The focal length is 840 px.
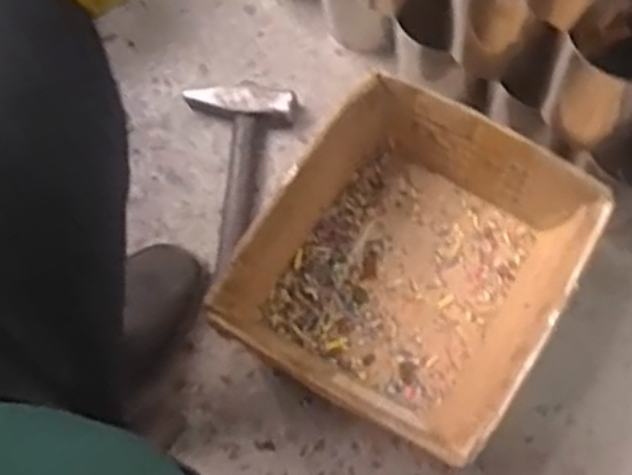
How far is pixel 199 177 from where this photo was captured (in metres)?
0.981

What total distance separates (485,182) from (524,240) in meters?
0.078

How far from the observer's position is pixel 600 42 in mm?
739

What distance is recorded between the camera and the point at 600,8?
653 millimetres

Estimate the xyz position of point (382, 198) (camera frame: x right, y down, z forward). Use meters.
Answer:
(0.079, -0.044, 0.941)

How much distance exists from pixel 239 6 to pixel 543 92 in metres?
0.430

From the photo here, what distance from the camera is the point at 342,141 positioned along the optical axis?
0.871 meters

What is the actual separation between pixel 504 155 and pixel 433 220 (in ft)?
0.419

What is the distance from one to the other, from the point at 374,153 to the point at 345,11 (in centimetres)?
18.1

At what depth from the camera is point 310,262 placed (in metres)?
0.921

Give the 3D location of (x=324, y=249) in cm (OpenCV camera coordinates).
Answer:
(1.4, 1.2, 92.5)

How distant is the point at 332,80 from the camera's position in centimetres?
103.3

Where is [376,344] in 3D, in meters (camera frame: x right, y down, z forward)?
(0.069, 0.112, 0.902)

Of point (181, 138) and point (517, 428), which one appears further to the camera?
point (181, 138)

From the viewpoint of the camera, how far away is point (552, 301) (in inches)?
30.34

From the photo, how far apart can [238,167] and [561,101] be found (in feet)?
1.254

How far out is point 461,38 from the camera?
796mm

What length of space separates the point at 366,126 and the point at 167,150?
9.97 inches

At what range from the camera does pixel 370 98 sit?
835 mm
